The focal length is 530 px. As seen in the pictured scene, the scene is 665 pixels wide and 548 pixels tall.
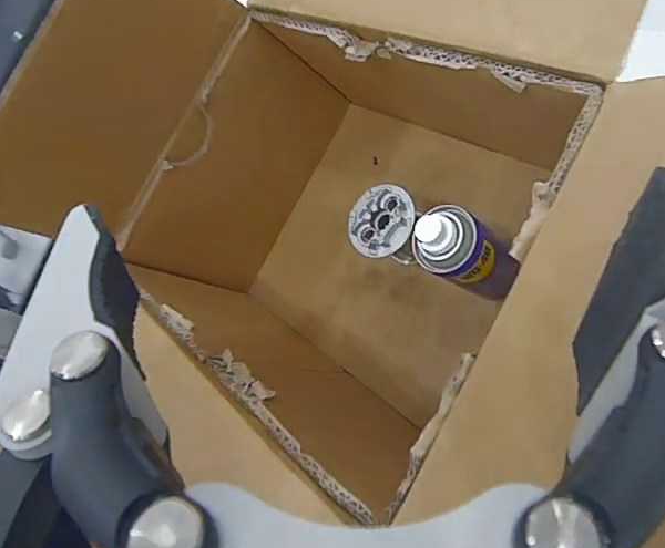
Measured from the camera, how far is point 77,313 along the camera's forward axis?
9.6 centimetres

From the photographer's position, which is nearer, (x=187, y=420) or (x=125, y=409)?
(x=125, y=409)

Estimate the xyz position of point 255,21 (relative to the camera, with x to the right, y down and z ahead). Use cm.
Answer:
(-6.6, -19.9, 41.1)

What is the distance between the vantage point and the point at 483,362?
0.244m

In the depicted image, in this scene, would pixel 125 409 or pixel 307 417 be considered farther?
pixel 307 417

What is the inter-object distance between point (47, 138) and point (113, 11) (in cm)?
10.2

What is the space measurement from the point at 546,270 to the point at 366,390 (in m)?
0.240

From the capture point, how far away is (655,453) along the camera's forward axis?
0.066 metres

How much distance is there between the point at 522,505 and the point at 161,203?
41.3 centimetres

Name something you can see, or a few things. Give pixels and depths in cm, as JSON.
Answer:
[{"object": "spray can", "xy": [463, 244], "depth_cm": 31.2}]

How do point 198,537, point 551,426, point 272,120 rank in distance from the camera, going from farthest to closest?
point 272,120 > point 551,426 > point 198,537

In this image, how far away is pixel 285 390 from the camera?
35.4 cm

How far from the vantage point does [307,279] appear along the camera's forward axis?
49.9 centimetres

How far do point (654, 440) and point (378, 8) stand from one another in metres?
0.307

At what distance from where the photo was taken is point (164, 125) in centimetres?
42.1

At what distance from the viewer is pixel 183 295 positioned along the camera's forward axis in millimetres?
431

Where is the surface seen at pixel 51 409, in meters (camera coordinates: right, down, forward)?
(-0.038, 0.018, 0.084)

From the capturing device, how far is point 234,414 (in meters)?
0.315
